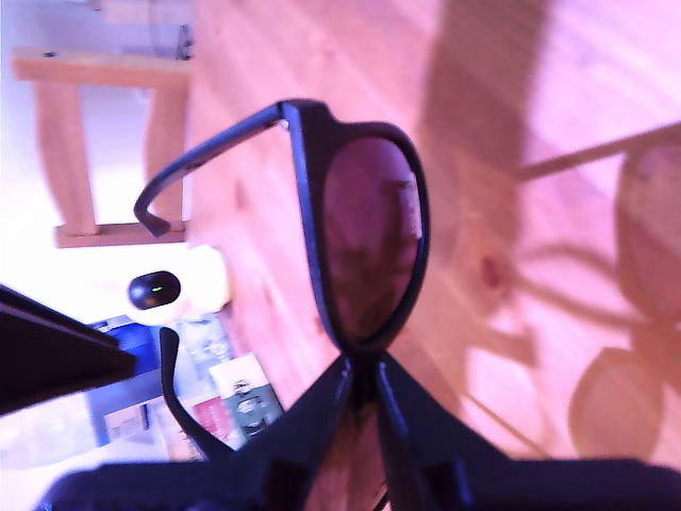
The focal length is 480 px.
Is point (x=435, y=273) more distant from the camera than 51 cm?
Nope
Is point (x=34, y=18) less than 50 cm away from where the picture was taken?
Nope
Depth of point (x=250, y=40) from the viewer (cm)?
Estimated at 39.2 cm.
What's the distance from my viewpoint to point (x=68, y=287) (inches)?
Around 33.3 in.
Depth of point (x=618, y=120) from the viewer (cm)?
Roughly 16.3 cm from the viewpoint.
